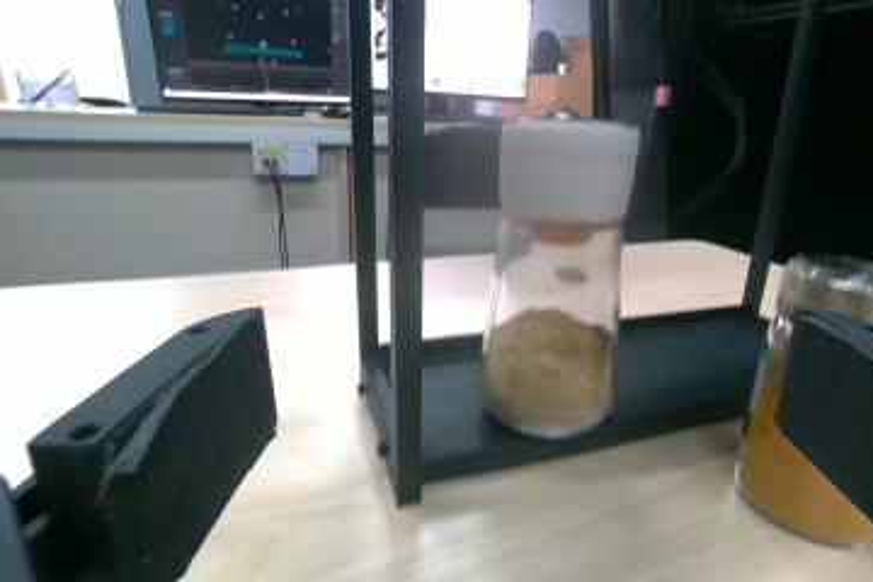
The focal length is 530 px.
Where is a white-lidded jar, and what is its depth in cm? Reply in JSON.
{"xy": [568, 163], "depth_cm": 22.7}
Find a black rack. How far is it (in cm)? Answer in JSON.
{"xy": [689, 352], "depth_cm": 36.9}
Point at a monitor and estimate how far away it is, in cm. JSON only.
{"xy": [221, 54], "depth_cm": 165.7}
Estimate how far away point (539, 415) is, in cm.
25.8
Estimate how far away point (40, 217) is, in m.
1.321
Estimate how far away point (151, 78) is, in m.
1.769
